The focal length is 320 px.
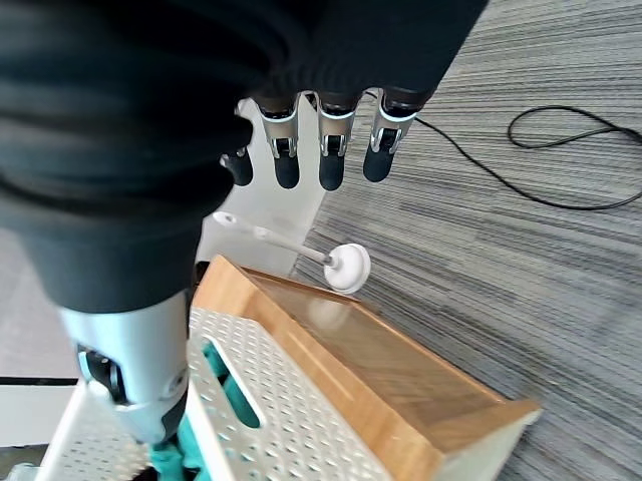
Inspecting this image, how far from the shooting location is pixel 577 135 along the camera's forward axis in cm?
59.6

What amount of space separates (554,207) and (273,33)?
0.71m

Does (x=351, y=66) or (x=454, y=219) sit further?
(x=454, y=219)

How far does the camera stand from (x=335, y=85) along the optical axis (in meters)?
0.07

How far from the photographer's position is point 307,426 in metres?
0.23

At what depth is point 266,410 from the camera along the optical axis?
0.741 feet

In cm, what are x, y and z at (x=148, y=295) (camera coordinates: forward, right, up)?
(6.3, -3.1, -0.8)

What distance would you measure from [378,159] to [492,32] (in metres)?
0.89

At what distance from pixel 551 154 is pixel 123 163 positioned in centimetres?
78.4

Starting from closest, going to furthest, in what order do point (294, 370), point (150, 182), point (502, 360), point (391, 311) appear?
point (150, 182), point (294, 370), point (502, 360), point (391, 311)

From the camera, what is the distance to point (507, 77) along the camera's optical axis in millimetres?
719

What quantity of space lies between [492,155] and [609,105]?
7.93 inches

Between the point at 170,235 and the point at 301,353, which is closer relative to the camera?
the point at 170,235

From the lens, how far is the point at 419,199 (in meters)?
0.78

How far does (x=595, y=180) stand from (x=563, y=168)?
0.06m

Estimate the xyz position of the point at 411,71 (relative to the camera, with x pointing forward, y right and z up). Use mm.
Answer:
(74, 25, 43)

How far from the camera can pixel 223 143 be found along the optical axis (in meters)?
0.06

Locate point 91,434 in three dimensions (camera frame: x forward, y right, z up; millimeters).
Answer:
(327, -221, -187)

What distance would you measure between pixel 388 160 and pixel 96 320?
14.7 centimetres

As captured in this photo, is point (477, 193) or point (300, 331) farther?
point (477, 193)

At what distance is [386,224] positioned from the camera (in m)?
0.83

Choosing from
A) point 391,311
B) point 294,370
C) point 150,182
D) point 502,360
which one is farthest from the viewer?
point 391,311

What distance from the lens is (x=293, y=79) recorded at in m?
0.07
